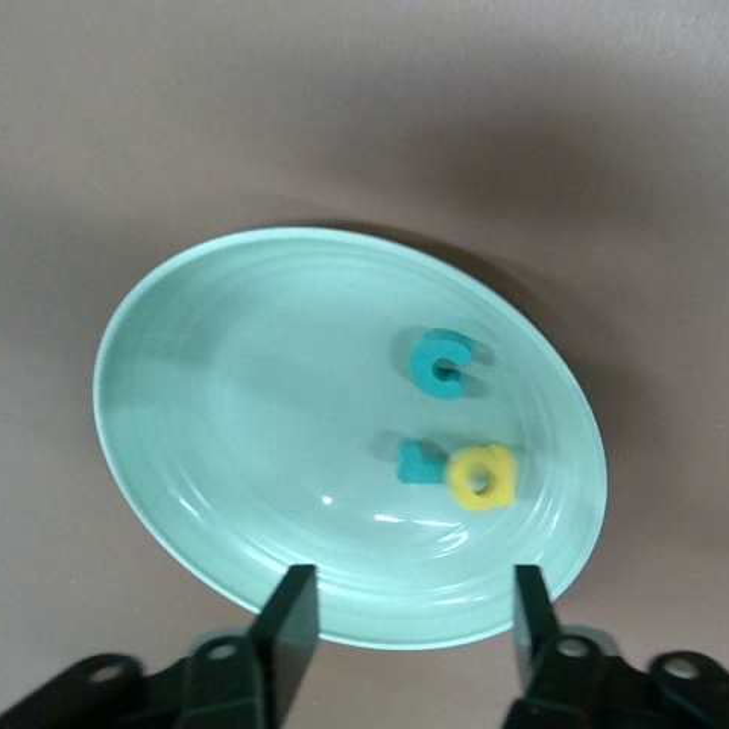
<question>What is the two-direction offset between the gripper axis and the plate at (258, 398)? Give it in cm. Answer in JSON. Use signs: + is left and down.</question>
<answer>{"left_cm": 6.8, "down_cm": -4.4}</answer>
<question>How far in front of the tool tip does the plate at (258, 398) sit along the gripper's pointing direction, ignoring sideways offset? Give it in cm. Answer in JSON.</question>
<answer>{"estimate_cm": 8.0}</answer>
